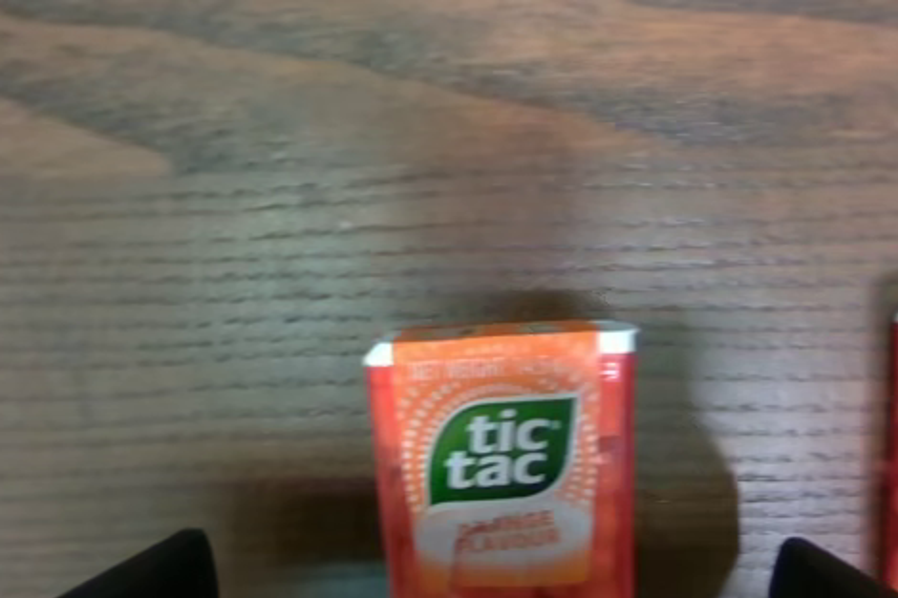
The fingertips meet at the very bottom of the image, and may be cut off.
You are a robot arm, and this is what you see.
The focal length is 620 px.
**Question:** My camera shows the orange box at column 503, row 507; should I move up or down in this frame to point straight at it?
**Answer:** Up

